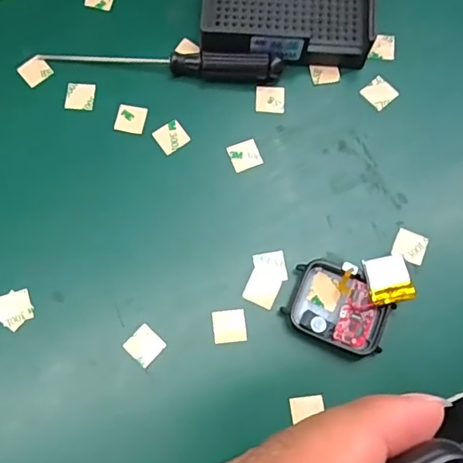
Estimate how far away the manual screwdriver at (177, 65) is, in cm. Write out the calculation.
Edges: (37, 58), (284, 64)
Physical size parallel to the image plane ≈ 13.3 cm
Apparent size = √((284 - 37)² + (64 - 58)²) = 247 px
Focal length ≈ 500 px
Depth = focal length · physical size / apparent size = 500 · 13.3 / 247 = 26.9 cm
